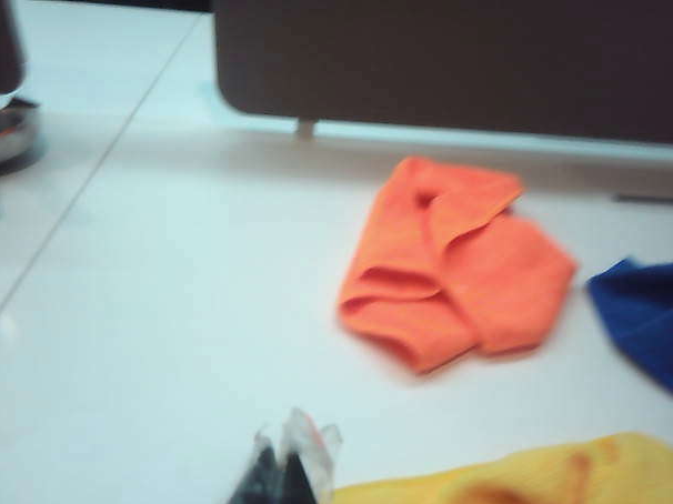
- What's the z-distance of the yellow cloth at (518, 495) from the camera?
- 0.21 meters
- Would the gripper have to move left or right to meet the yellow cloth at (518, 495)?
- Right
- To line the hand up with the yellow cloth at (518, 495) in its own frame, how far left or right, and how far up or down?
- Right 0.09 meters, then down 0.10 meters
